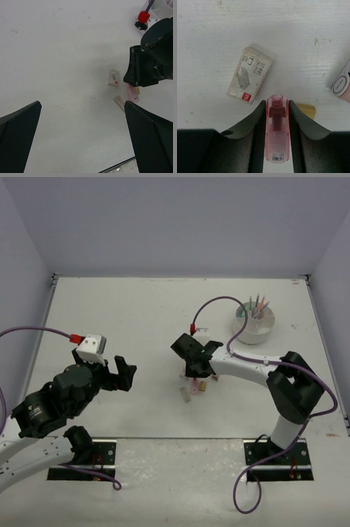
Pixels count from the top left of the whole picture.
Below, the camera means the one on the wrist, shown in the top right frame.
(1) How wide is the white labelled box near (249,80) where the fingers would close on it? A rough figure will do.
Solution: 3 cm.
(2) How long is the white labelled box near (249,80) physically? A rough figure will do.
Solution: 5 cm.
(3) how far is the tan block near (308,110) from the white labelled box near (249,80) in real life
A rough figure will do.
Solution: 7 cm.
(4) From the camera, how far is the white labelled box near (249,80)? A rough figure will do.
Solution: 16 cm.
